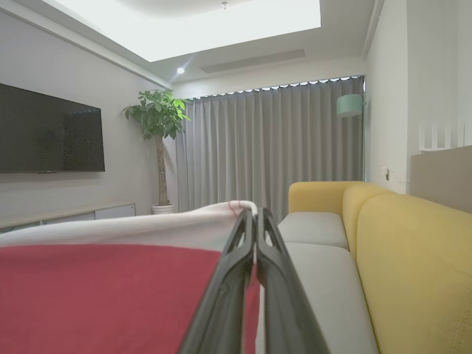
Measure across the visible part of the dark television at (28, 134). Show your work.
Physical span ≈ 72.7 cm
Endpoints: (28, 90), (29, 172)
Span in the image = sqrt((29 - 28)^2 + (172 - 90)^2) = 82 px
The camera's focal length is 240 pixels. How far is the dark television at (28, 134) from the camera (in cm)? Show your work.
Distance from the camera = focal length * physical span / span in the image = 240 * 72.7 / 82 = 212.8 cm
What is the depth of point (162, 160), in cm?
362.9
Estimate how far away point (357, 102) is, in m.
2.825
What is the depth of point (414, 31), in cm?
142.5
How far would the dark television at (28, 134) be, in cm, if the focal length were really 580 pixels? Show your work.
Distance from the camera = focal length * physical span / span in the image = 580 * 72.7 / 82 = 514.2 cm
